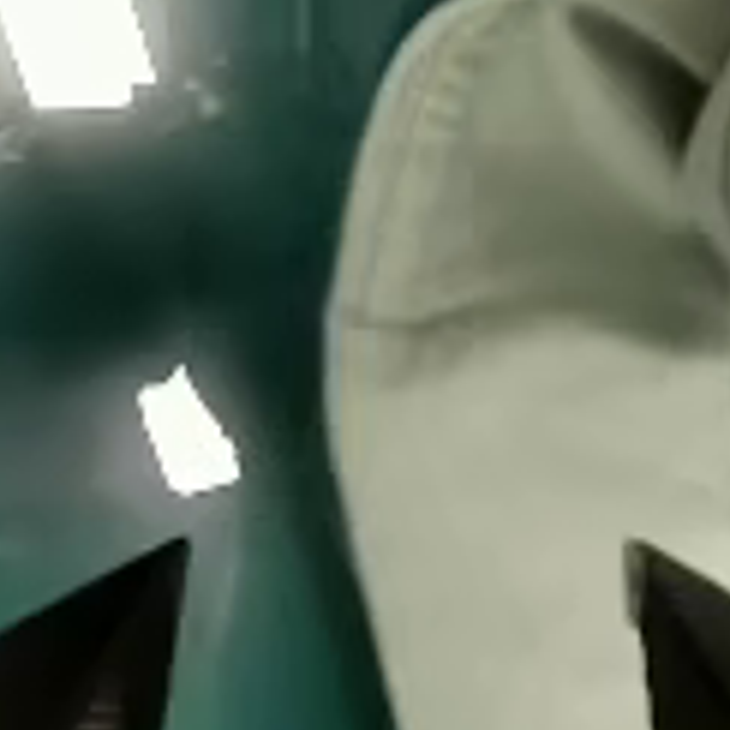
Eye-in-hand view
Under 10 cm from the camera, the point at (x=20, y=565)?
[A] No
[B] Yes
[A] No
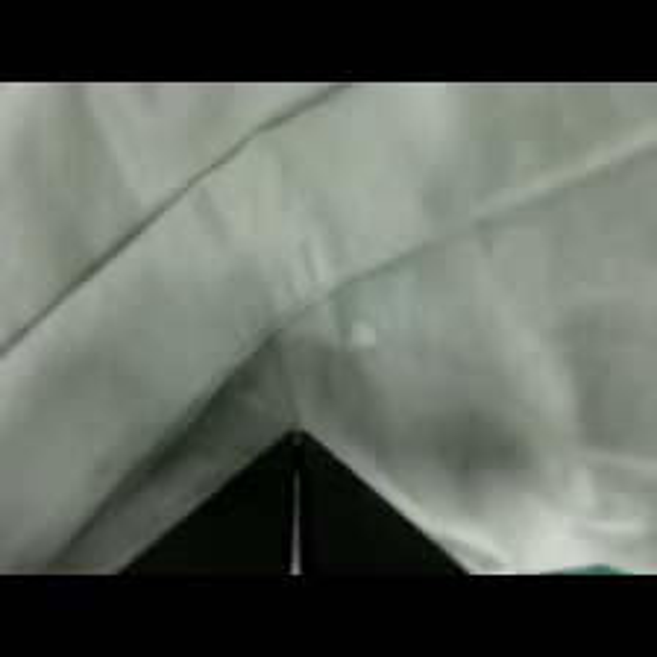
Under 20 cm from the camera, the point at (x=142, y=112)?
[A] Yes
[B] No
[A] Yes
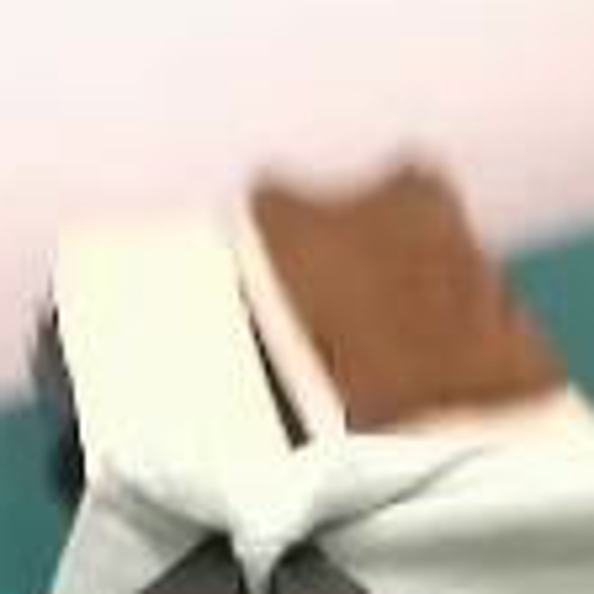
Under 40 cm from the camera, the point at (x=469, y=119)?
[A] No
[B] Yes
[A] No
